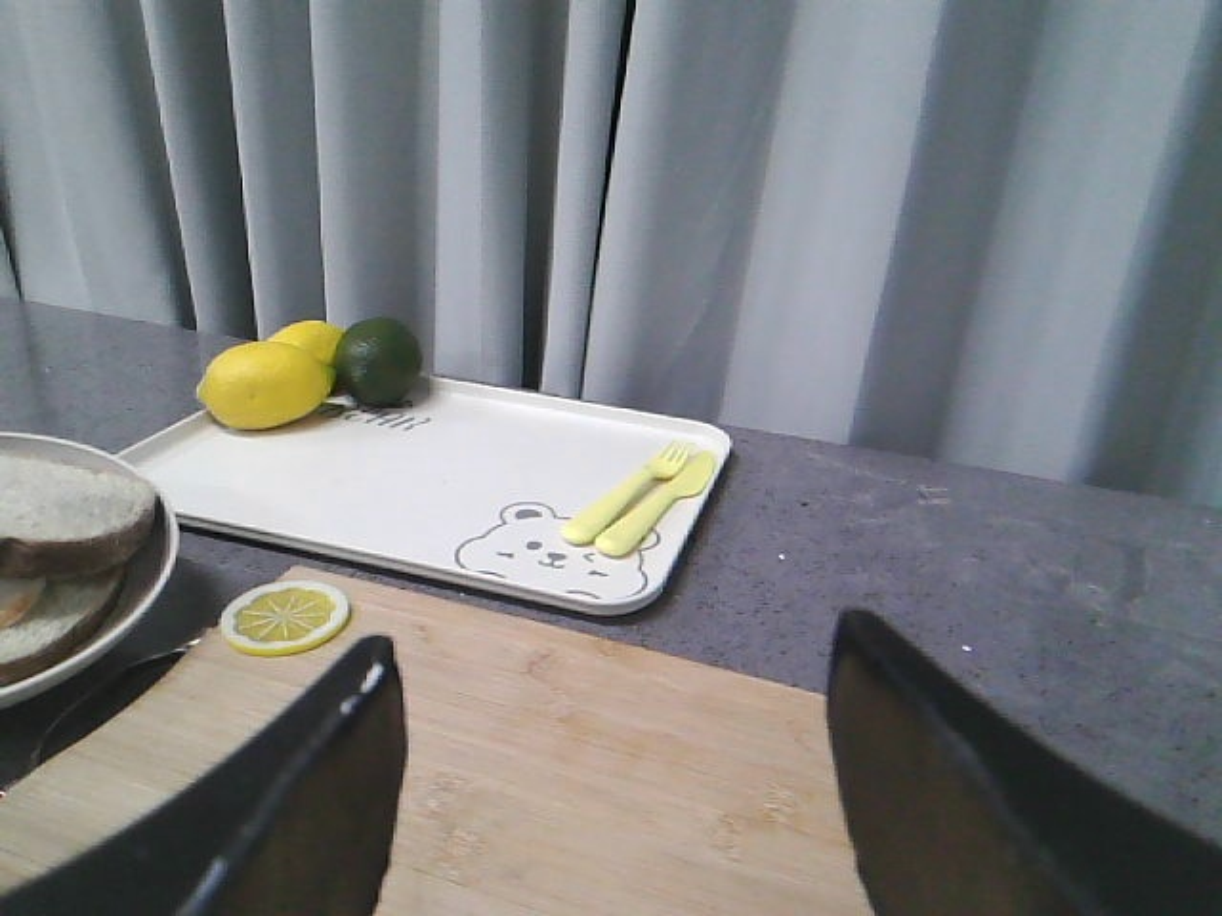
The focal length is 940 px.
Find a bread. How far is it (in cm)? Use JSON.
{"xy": [69, 609], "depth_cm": 41.9}
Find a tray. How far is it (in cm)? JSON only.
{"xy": [455, 485], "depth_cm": 63.0}
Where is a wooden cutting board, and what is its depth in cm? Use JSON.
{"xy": [592, 773], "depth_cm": 37.7}
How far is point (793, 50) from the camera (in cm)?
69.2
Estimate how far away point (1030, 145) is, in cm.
66.3
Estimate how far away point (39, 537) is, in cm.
42.7
